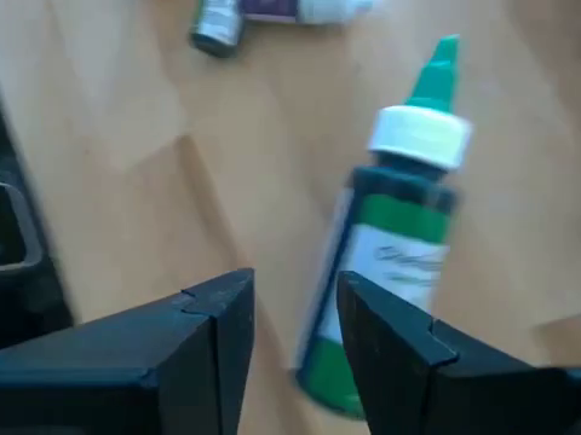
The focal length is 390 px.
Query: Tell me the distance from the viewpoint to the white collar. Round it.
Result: 11 centimetres
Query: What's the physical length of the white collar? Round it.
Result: 3 centimetres
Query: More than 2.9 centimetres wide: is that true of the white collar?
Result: no
